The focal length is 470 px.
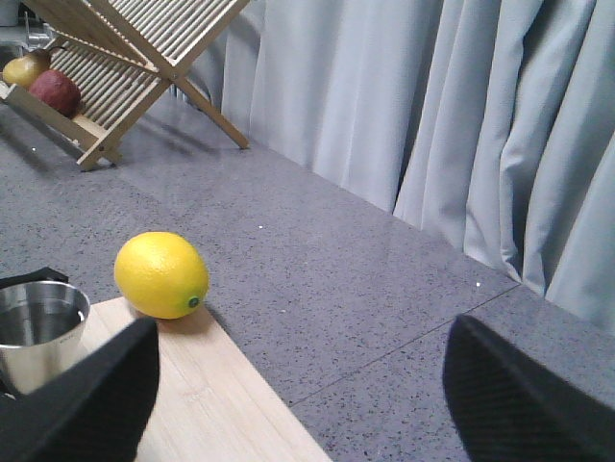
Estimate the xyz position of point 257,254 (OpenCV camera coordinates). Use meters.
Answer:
(-0.061, 0.038, 0.532)

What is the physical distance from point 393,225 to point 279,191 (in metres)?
0.18

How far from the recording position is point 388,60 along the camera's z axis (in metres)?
0.62

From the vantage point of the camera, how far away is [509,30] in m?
0.48

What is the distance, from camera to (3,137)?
768 mm

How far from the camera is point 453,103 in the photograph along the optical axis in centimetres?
55.2

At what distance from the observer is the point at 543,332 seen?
46.6cm

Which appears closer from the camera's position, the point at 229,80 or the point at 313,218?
the point at 313,218

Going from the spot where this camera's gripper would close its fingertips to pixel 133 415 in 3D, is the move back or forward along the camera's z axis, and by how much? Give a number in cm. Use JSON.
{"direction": "back", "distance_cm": 2.3}

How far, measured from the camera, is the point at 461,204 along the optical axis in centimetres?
59.8

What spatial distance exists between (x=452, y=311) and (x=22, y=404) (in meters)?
0.45

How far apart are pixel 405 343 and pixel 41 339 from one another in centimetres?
28.9

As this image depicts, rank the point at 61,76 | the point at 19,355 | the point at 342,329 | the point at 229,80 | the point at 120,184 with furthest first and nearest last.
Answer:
1. the point at 229,80
2. the point at 61,76
3. the point at 120,184
4. the point at 342,329
5. the point at 19,355

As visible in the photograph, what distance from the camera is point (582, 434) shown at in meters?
0.07

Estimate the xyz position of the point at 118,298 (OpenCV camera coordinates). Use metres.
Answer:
(-0.163, 0.066, 0.402)

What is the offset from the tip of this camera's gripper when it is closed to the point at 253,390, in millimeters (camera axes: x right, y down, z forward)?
(-41, 87, 215)

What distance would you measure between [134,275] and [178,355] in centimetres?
6.9

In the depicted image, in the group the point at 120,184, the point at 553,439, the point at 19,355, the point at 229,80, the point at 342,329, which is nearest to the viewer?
the point at 553,439

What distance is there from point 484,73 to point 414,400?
14.45 inches

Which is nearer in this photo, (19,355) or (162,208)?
(19,355)

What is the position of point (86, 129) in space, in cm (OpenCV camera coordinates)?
(-34.7, -14.1, 73.2)

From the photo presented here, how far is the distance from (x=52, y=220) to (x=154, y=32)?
40.8cm

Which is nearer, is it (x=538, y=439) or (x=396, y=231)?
(x=538, y=439)

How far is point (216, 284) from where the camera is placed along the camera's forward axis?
471 mm

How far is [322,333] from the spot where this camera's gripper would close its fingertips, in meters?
0.31

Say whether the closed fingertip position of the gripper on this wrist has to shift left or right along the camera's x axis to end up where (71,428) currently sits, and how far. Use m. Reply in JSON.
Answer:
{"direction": "left", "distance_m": 0.037}

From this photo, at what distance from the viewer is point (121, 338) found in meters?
0.10
